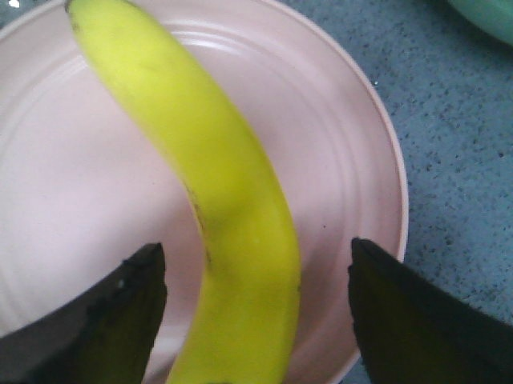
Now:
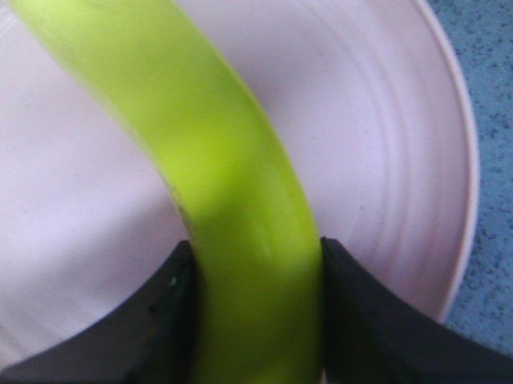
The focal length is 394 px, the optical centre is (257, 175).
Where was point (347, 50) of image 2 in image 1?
[309, 105]
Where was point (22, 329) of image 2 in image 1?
hidden
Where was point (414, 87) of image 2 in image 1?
[359, 133]
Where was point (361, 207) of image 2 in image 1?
[324, 226]
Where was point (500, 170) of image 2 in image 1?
[436, 197]
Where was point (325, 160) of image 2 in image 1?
[295, 189]
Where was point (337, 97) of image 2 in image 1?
[303, 140]
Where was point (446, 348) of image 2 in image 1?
on the gripper
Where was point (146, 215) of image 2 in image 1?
[153, 234]
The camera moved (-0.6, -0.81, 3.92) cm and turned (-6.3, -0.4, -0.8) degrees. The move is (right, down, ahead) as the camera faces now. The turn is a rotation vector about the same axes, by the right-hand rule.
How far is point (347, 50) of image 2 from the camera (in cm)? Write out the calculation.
Same point in image 1: (309, 105)
Lens distortion: small
Corrected for the turn = (309, 105) rotated by (6.3, 0.4, 0.8) degrees = (315, 60)
Shift in x = 315 - 347 = -32 px
Pixels from centre = 315 - 257 = 58 px
Depth = (focal length × move right - pixels from centre × move ahead) / shift = (394 × (-0.6) - 58 × 3.92) / (-32) = (-236.4 - 227.36) / (-32) = -463.76 / (-32) = 14.5 cm
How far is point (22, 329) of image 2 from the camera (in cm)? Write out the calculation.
Same point in image 1: hidden, so can't triangulate
Depth by eye ≈ 12.8 cm
